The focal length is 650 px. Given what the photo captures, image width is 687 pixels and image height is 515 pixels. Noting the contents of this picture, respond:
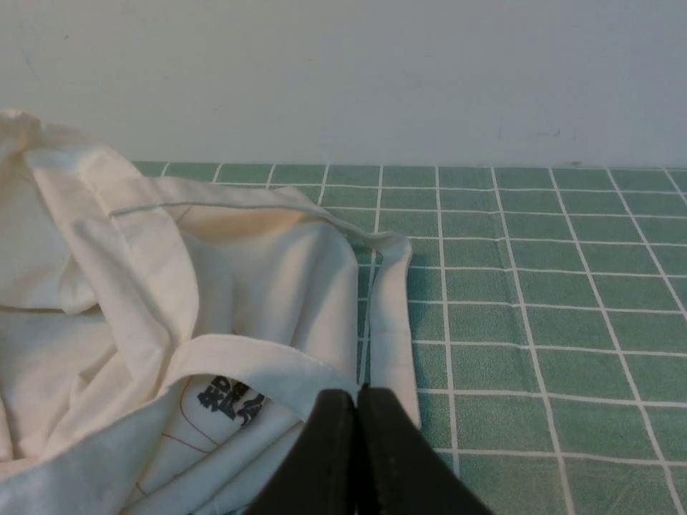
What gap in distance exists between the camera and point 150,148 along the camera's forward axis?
0.60 metres

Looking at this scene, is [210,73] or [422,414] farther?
[210,73]

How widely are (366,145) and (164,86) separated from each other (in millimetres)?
184

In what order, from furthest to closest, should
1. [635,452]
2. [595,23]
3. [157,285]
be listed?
[595,23] → [157,285] → [635,452]

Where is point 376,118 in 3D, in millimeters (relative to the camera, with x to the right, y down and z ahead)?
(28, -122, 571)

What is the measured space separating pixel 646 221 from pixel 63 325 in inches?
17.28

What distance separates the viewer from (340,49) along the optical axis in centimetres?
52.7

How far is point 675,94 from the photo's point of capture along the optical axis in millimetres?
543

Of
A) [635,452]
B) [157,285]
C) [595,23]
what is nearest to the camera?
[635,452]

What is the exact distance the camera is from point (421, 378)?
386 mm

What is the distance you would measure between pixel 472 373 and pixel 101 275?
0.717 ft

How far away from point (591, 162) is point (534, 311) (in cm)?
21.8

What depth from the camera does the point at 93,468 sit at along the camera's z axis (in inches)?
9.68

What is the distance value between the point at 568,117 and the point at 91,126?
1.377 feet

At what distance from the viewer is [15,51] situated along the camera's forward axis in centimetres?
53.5

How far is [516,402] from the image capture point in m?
0.37

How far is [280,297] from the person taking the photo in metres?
0.39

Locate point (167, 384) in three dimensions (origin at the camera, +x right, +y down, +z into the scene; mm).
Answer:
(-72, 52, 262)

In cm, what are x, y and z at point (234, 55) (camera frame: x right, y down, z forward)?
(-9.0, -16.6, 53.3)

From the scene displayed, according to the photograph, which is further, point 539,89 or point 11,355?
point 539,89

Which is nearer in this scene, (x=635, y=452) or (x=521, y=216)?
(x=635, y=452)

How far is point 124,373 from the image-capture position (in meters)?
0.30

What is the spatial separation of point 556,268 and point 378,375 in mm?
173
